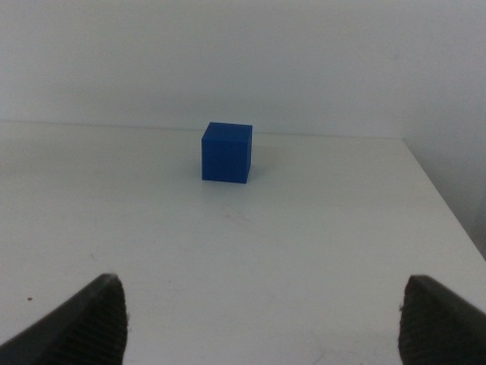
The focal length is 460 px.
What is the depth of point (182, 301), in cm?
34.6
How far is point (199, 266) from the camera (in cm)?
38.2
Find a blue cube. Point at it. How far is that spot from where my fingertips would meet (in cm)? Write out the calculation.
Where the fingertips would meet: at (267, 303), depth ≈ 11.9 cm
Blue cube: at (225, 152), depth ≈ 48.8 cm
Ahead = object depth - fingertip depth = 48.8 - 11.9 = 36.9 cm
Right of the fingertips ≈ -2.5 cm
Down from the fingertips ≈ -6.2 cm
Distance = sqrt(ahead^2 + right^2 + down^2) = sqrt(36.9^2 + (-2.5)^2 + (-6.2)^2) = 37.5 cm
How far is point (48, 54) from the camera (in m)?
0.600
